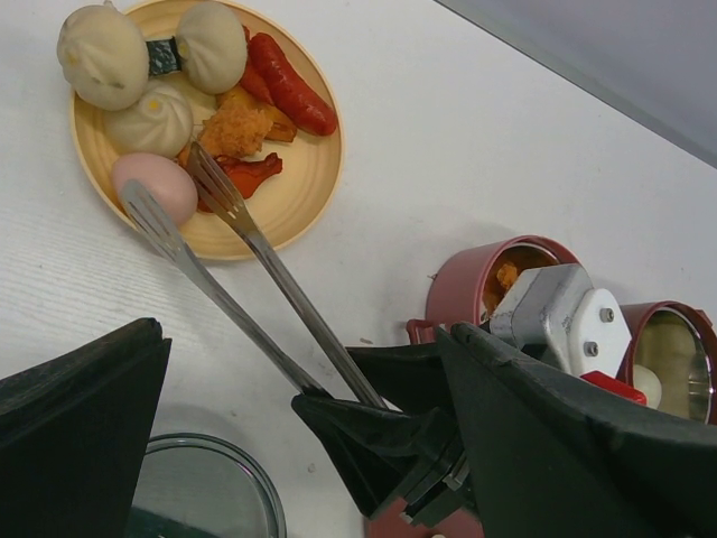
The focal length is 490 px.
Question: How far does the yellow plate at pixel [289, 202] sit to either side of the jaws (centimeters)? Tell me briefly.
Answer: Estimate: 2.3 centimetres left.

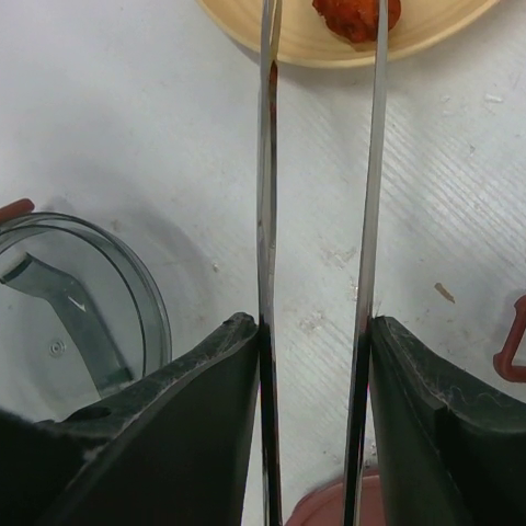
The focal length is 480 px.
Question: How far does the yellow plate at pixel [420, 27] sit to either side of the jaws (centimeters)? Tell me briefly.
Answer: Estimate: 4.9 centimetres right.

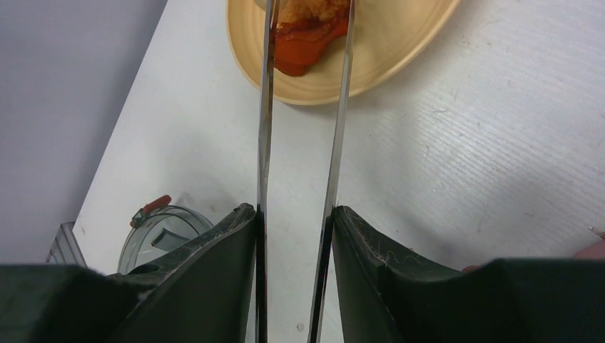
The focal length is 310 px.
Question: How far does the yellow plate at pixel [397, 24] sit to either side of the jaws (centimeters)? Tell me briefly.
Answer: Estimate: 6.9 centimetres right.

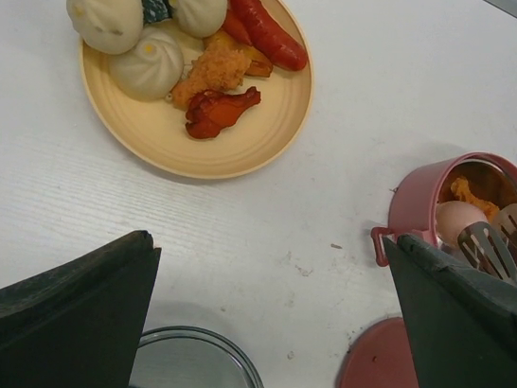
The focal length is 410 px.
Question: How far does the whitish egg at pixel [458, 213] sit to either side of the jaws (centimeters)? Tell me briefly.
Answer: Estimate: 16.9 centimetres right.

